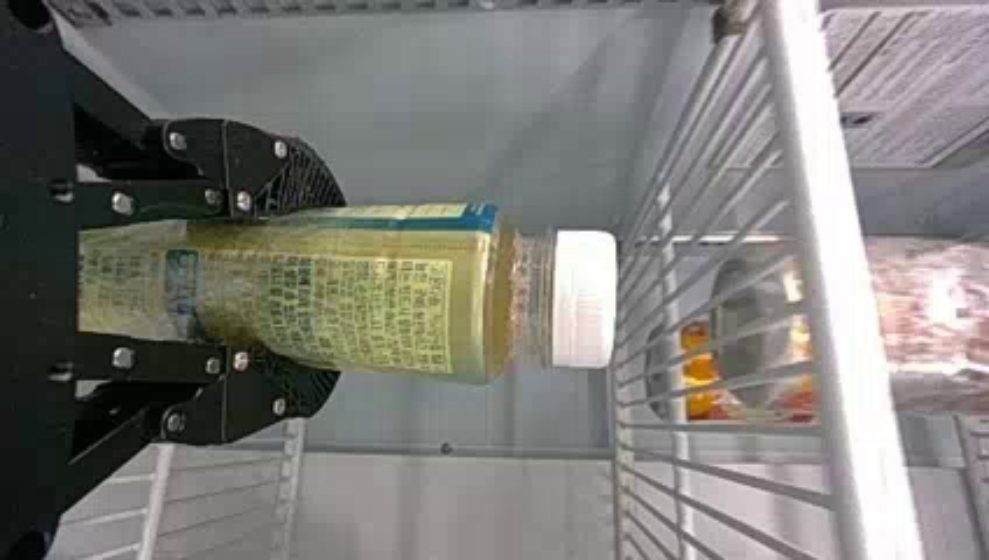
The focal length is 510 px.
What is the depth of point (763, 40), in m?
0.150
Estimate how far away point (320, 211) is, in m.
0.158
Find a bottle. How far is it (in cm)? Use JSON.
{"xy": [369, 288], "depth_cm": 13.8}
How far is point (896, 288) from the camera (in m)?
0.171
